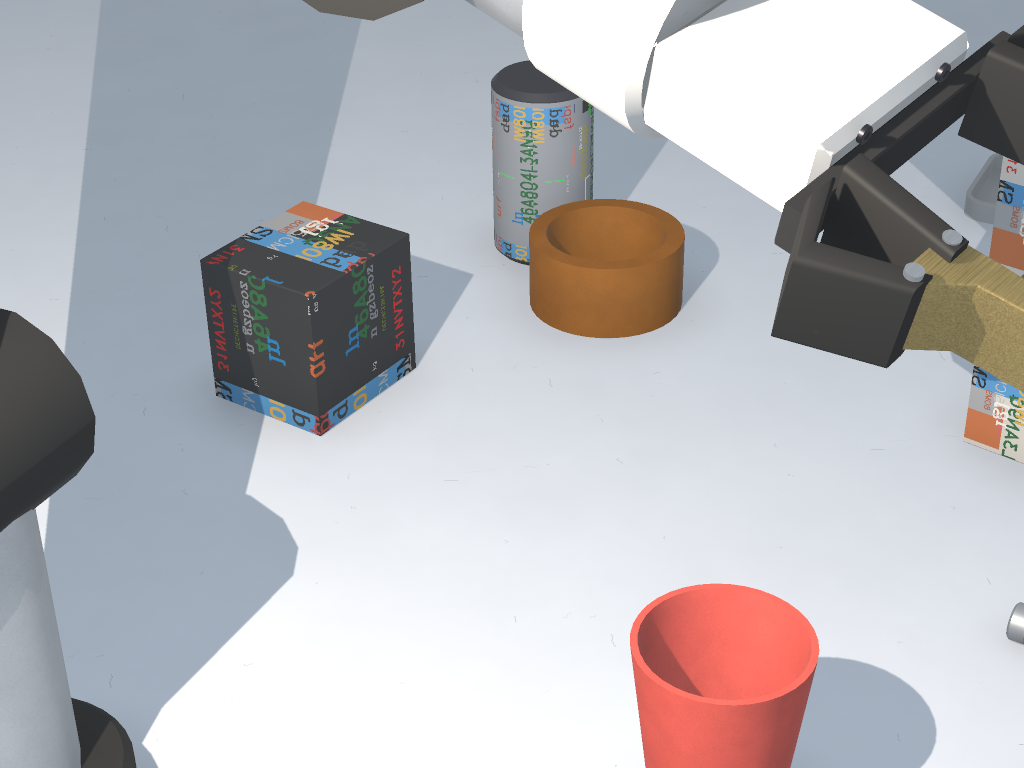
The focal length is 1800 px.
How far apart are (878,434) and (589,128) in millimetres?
286

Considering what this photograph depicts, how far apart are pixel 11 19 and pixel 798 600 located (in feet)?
3.359

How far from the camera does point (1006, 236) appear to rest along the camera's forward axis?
930mm

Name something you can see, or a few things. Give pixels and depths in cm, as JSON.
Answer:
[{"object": "box", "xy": [310, 315], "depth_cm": 97.5}]

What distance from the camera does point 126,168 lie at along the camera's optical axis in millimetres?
1330

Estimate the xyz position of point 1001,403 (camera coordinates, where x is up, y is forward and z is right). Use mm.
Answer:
(-11, 976, 266)

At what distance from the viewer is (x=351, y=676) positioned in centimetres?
84.2

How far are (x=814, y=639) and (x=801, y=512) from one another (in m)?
0.241

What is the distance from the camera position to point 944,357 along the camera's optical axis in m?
1.082

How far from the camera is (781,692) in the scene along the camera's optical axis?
68.6cm

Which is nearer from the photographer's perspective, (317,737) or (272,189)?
(317,737)

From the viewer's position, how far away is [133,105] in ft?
4.698

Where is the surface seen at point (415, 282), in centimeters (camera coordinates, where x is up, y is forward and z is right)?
(6.6, 117.2, -6.3)

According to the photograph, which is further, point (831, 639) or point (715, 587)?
point (831, 639)

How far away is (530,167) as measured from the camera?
114.8 cm

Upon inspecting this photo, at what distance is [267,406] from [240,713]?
0.252 metres

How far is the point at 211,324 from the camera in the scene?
102.8 cm

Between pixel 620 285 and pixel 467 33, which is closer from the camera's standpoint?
pixel 620 285
